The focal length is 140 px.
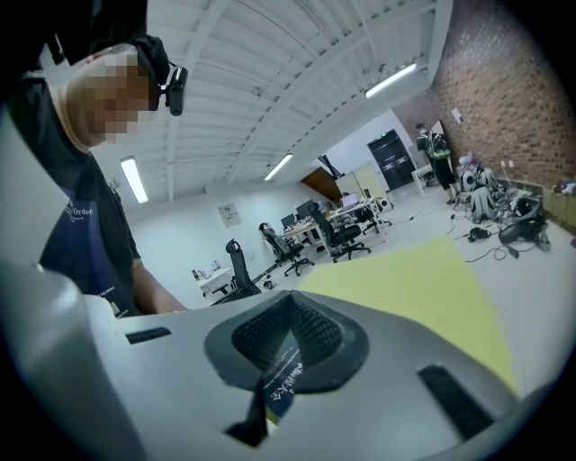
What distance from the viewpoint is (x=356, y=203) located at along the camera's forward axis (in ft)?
7.62

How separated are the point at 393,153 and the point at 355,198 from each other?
240.58 inches

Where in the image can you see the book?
(283,379)

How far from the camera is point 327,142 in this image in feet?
11.58

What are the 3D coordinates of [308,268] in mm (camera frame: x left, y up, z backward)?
(-396, -858, -2691)

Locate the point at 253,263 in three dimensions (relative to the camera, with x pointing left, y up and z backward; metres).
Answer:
(0.943, -0.974, -3.486)

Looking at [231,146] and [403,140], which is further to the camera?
[403,140]

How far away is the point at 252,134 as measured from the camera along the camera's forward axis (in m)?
2.37

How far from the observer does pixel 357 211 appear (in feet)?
9.28

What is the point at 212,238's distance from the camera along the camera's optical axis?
3.04 metres

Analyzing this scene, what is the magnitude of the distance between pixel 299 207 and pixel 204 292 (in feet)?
10.32

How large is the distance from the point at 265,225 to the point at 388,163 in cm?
716.7

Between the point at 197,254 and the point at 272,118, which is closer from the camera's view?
the point at 272,118

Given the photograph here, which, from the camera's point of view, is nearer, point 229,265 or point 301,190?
point 229,265

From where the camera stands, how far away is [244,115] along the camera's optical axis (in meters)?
1.84

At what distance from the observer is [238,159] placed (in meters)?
2.89

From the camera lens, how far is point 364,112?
2.53 meters

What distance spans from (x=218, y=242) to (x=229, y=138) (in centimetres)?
233.4
